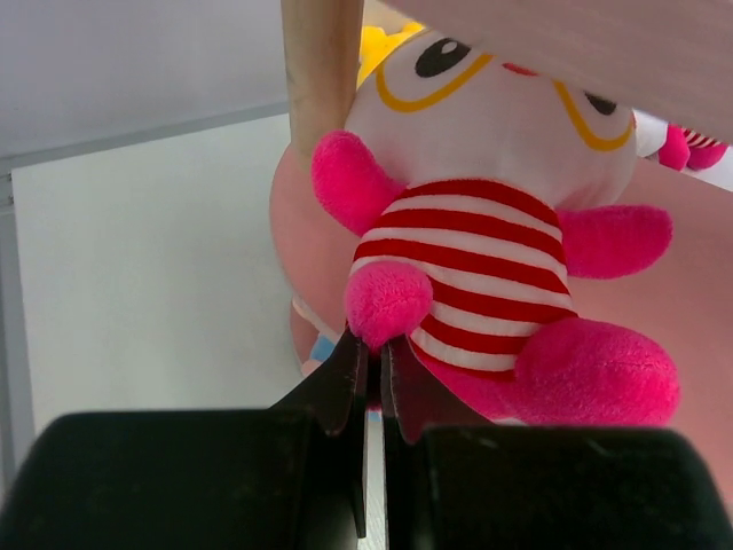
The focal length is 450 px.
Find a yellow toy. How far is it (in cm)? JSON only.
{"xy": [378, 45], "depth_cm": 47.1}
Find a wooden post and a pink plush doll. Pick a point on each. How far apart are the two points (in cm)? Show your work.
Wooden post: at (322, 29), depth ~ 14.6 cm
Pink plush doll: at (477, 172), depth ~ 15.2 cm
Gap in the image plane ~ 7.0 cm
Depth gap = 15.2 - 14.6 = 0.6 cm
Straight-line distance = sqrt(gap in the image plane**2 + depth gap**2) = sqrt(7.0**2 + 0.6**2) = 7.0 cm
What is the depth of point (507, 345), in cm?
13.8
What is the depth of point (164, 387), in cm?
36.1
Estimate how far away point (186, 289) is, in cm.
39.9
